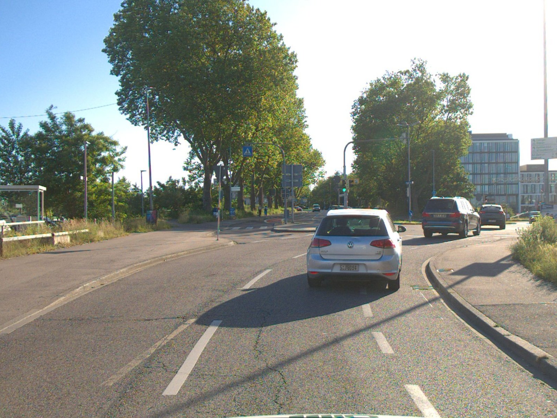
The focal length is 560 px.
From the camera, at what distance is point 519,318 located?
23.8 feet

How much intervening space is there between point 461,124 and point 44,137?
56905mm

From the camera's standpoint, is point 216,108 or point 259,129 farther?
point 259,129

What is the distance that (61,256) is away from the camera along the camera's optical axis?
17.1 meters

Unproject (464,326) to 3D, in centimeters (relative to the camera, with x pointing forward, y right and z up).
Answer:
(729, 244, -147)

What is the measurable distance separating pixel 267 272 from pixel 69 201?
2478 centimetres

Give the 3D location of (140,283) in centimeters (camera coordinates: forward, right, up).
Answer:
(1170, -283, -146)

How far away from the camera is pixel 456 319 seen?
766 cm

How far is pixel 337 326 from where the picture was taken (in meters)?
7.12

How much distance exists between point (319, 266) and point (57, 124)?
92.0 feet

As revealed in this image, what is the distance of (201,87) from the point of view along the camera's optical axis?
163 feet

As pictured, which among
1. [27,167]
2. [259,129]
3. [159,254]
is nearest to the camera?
[159,254]

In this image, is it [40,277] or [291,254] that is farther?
[291,254]

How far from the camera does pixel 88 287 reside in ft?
36.7

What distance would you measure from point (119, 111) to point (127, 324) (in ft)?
188

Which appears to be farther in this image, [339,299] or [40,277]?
[40,277]

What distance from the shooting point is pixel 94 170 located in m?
32.4

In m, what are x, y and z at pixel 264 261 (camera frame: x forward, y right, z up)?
(15.52, -0.39, -1.38)

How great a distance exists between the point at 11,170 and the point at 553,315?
2977 cm

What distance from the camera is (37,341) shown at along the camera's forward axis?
6.94m

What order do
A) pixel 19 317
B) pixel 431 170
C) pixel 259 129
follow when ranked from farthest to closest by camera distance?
pixel 431 170 → pixel 259 129 → pixel 19 317

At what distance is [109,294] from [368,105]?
6644cm

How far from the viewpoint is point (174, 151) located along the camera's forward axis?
7310 cm
